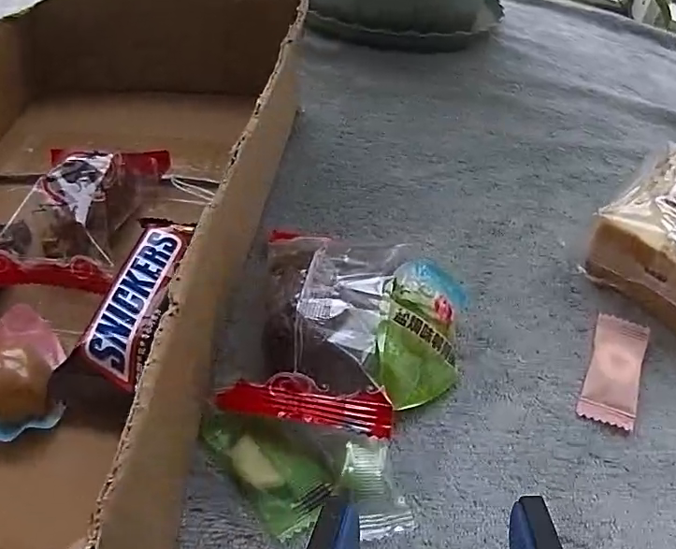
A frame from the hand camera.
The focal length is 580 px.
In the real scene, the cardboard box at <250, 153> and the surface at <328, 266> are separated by 0.044 m, point to point.
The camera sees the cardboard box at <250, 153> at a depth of 0.176 m.
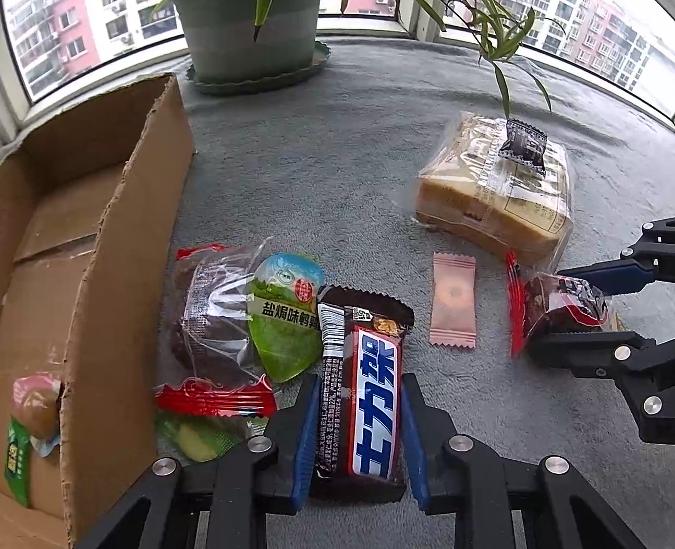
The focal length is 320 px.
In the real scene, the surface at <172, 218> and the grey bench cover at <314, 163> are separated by 0.092 m, point to point.
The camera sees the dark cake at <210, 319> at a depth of 0.107 m.
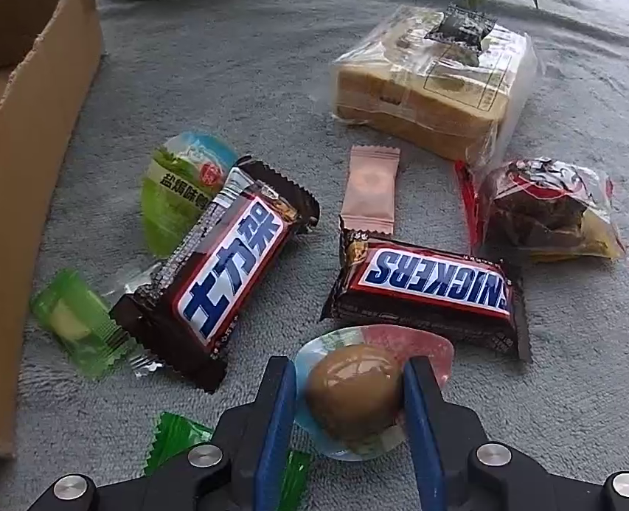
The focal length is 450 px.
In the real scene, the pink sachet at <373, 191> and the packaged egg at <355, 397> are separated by 0.100 m, point to point.
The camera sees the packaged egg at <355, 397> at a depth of 0.109 m.
